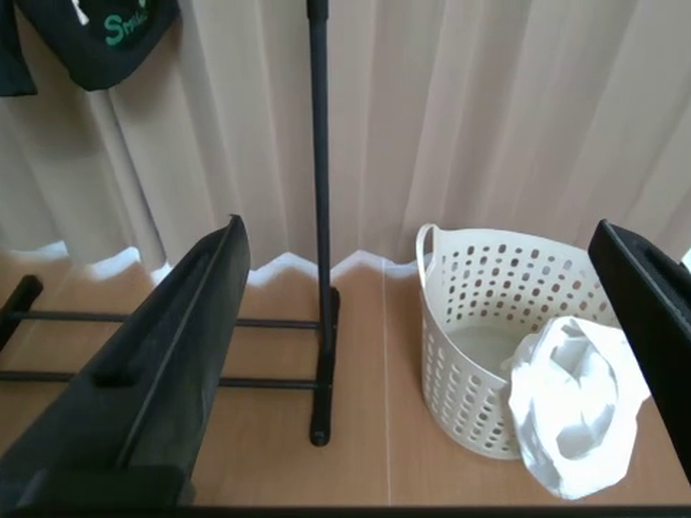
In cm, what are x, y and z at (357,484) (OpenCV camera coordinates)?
(2.5, 43.6, 89.9)

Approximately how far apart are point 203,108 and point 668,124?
99.4 cm

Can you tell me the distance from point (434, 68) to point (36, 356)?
106.3cm

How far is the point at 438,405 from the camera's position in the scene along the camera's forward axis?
2.955ft

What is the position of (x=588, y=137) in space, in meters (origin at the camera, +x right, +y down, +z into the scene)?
(0.539, -0.271, 0.989)

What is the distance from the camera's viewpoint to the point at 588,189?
1.090 metres

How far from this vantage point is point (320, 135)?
68.6 centimetres

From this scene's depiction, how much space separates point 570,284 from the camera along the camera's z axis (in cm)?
95.2

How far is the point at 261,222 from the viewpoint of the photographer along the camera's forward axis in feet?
3.891

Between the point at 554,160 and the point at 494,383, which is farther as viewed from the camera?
the point at 554,160

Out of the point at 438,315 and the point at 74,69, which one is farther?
the point at 438,315

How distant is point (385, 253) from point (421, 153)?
1.117ft

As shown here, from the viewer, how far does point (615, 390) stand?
2.113ft

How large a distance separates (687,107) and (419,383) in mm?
835

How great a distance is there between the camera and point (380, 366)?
3.580 feet

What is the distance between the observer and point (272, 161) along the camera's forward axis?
1100mm

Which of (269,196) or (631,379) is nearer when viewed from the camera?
(631,379)

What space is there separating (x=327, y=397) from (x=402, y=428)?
17.1 centimetres

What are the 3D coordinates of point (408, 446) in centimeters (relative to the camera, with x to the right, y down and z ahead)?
(13.0, 38.8, 95.3)

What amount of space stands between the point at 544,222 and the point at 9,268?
1405 mm

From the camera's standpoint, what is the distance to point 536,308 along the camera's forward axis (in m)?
1.038
